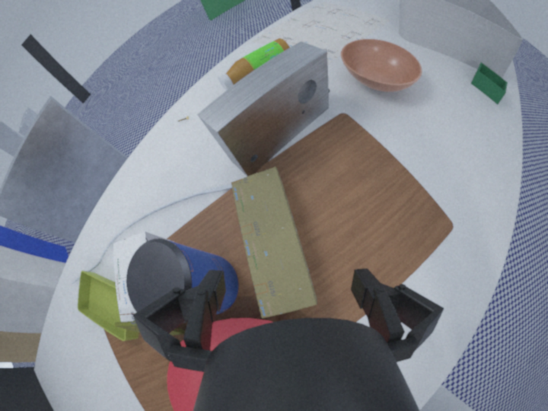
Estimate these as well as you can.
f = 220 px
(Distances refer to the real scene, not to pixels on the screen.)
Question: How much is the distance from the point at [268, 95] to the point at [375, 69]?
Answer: 24.9 cm

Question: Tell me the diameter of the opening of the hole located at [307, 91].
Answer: 3.4 cm

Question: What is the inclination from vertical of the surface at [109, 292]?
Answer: 90°

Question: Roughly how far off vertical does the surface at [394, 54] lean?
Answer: 31°

